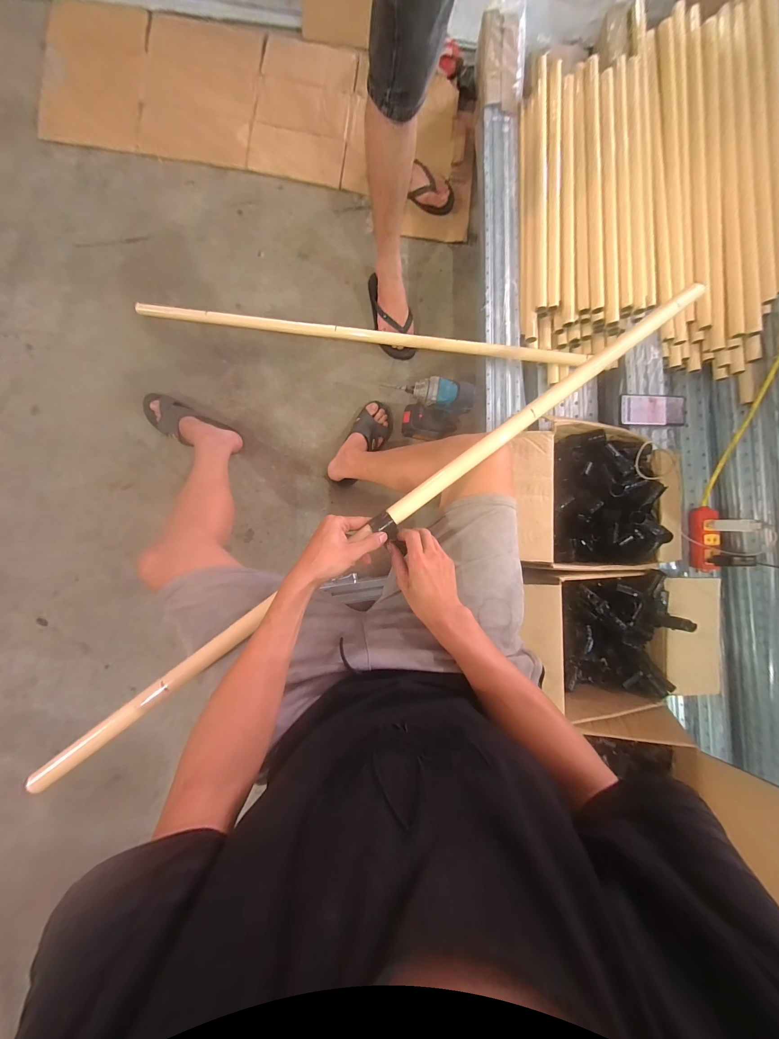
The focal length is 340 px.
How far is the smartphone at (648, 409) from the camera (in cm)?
81.5
